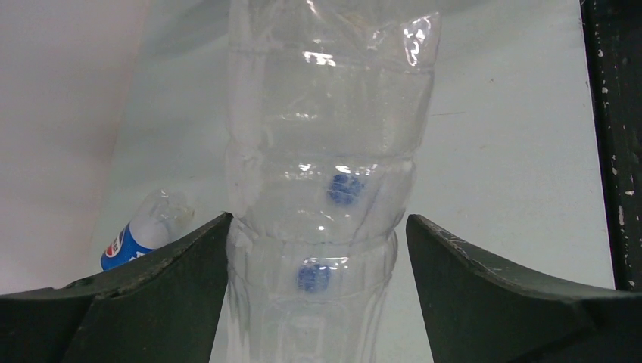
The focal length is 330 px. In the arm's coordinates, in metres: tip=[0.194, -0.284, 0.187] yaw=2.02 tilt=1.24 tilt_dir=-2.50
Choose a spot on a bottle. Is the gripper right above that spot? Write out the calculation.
Bottle: pixel (159, 222)
Going straight down, the gripper lands at: (416, 253)
Gap right in the image ≈ -0.327 m
Gap up in the image ≈ 0.052 m
Image right, in the arm's axes = (cos(yaw), sin(yaw)) = (cos(2.02), sin(2.02)) = (-0.434, 0.901)
Image up, in the arm's axes = (-sin(yaw), cos(yaw)) = (-0.901, -0.434)
Move = gap right × image right + gap up × image up = -0.327 × (-0.434, 0.901) + 0.052 × (-0.901, -0.434) = (0.095, -0.317) m
New position = tip + move = (0.194, -0.284) + (0.095, -0.317) = (0.289, -0.601) m
Length of the move = √(0.095² + (-0.317)²) = 0.331 m
Lined up (within 0.02 m)? 0.331 ≥ 0.02, so no
